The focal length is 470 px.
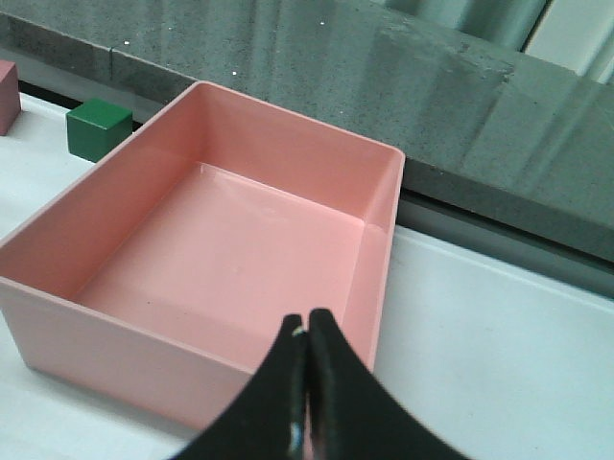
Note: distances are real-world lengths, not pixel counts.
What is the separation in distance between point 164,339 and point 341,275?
0.24 m

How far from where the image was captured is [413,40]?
869 millimetres

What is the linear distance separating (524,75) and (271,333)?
2.458 ft

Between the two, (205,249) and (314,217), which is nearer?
(205,249)

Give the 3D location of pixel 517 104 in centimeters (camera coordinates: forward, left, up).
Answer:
(75.4, -33.8, 18.1)

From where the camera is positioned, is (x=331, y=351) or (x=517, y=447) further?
(x=517, y=447)

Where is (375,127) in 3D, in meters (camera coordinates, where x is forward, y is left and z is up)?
(0.559, -0.085, 0.108)

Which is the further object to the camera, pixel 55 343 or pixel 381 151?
pixel 381 151

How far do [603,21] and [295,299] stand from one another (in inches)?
35.74

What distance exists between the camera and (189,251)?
17.84 inches

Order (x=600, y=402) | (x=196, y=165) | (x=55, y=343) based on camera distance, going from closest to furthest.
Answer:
(x=55, y=343) → (x=600, y=402) → (x=196, y=165)

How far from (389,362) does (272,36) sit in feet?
1.64

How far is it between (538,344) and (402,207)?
205 millimetres

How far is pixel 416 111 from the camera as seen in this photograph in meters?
0.63

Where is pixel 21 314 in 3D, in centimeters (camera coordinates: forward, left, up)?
(28.9, 17.1, -5.8)

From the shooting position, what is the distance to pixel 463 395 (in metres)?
0.42

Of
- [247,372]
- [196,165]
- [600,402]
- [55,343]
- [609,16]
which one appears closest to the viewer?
[247,372]

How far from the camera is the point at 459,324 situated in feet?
1.57

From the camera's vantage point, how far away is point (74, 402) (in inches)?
12.91

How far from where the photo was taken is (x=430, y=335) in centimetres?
45.8

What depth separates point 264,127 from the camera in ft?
1.71

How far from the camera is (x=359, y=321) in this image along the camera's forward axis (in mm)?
368

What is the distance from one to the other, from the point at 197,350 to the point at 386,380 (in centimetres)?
20.0
